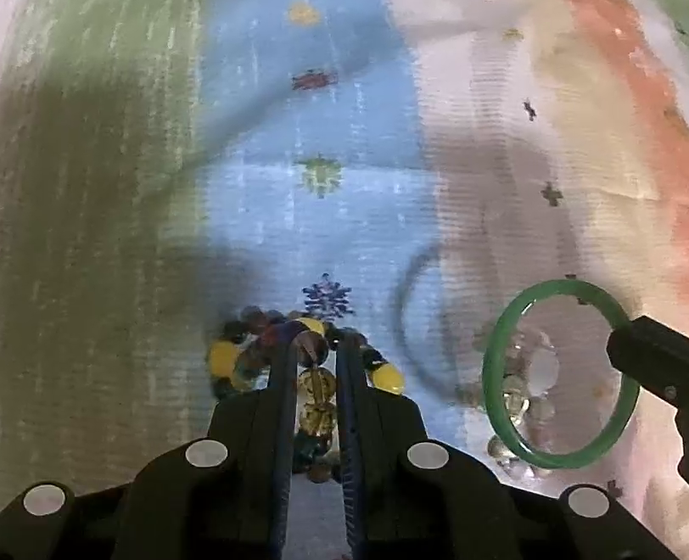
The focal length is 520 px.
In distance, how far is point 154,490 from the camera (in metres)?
0.068

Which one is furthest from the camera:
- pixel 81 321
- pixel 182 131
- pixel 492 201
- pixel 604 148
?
pixel 604 148

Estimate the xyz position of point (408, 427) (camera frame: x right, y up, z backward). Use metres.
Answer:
(0.011, -0.025, -0.085)

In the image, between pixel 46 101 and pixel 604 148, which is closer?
pixel 46 101

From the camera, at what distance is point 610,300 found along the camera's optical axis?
19.2cm

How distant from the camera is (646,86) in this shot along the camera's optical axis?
372 millimetres

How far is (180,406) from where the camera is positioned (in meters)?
0.189

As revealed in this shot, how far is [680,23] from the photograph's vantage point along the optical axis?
18.21 inches

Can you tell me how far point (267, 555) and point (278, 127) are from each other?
0.678 ft

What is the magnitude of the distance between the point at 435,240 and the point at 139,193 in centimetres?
13.8

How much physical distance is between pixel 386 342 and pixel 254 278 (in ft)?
0.206

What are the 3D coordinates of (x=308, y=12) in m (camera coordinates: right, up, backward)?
(-0.019, 0.153, -0.271)

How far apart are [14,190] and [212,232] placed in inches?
3.57

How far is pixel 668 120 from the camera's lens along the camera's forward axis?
0.368 m

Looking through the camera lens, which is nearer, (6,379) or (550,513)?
(550,513)

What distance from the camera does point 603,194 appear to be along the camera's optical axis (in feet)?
0.979

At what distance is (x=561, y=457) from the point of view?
0.177 meters

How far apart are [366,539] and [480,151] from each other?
24.3 centimetres

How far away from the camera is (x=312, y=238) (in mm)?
229

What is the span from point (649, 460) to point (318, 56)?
295mm

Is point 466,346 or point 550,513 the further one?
point 466,346

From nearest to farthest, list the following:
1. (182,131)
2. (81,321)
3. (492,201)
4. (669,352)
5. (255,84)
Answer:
(669,352) < (81,321) < (182,131) < (255,84) < (492,201)

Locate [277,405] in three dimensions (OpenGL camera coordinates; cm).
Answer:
(-1.2, -2.3, -9.3)
